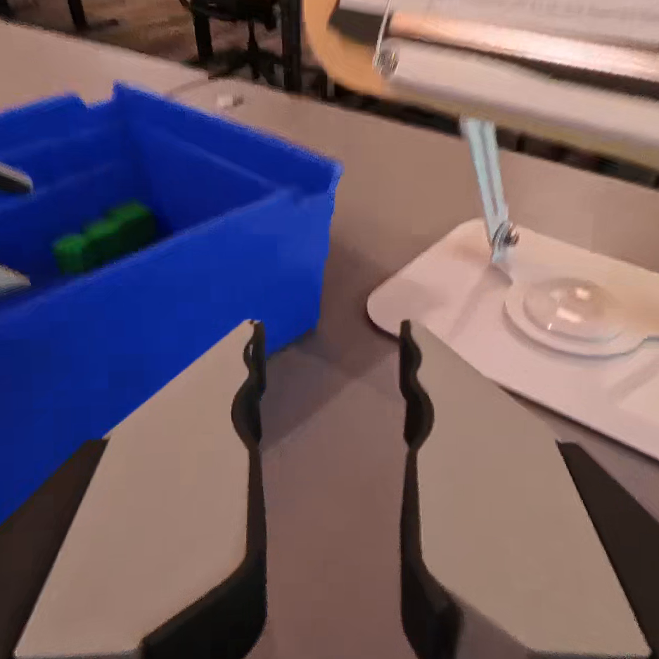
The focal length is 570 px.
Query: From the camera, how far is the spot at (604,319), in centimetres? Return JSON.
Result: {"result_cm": 34.1}
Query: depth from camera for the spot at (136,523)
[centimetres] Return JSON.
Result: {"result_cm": 7.6}
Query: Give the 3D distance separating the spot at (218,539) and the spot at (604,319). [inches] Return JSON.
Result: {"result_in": 12.8}
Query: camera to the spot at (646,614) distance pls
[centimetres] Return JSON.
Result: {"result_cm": 6.4}
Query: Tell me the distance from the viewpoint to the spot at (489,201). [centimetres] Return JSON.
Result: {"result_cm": 36.5}
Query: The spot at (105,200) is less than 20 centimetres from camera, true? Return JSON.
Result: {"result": false}
